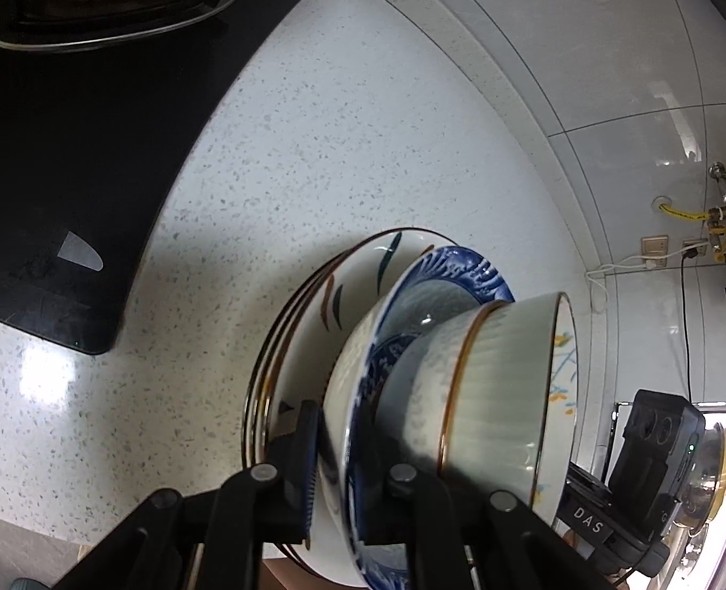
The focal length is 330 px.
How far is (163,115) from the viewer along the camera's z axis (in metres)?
0.127

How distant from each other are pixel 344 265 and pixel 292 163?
8.6cm

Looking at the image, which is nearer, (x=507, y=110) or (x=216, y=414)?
(x=216, y=414)

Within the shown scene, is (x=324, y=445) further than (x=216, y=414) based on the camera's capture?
No

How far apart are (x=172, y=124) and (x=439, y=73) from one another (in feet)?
1.098

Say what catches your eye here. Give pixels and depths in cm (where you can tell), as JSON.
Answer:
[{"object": "speckled white counter", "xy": [139, 380], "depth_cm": 11.8}, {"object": "pale green flower bowl", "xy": [507, 385], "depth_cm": 8.7}, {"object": "blue patterned bowl", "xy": [454, 278], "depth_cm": 15.7}, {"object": "tiled wall", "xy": [609, 70]}, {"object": "black glass hob", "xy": [48, 177]}]

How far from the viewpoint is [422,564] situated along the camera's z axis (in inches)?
1.84

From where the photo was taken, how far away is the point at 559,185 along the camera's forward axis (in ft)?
1.839

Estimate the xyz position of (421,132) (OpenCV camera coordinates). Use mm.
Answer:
(57, -153, 282)

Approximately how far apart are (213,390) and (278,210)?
0.332 ft

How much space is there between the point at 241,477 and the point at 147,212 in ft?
0.390

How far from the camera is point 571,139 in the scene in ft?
1.501

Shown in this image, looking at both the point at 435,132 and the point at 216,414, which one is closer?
the point at 216,414

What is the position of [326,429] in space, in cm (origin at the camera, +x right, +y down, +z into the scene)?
(-1.1, 4.3, 10.0)

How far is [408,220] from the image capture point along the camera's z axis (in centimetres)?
24.8

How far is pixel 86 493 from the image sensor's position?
8.7 cm

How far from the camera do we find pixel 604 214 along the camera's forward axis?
0.605 meters

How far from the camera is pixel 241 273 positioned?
15.7 cm
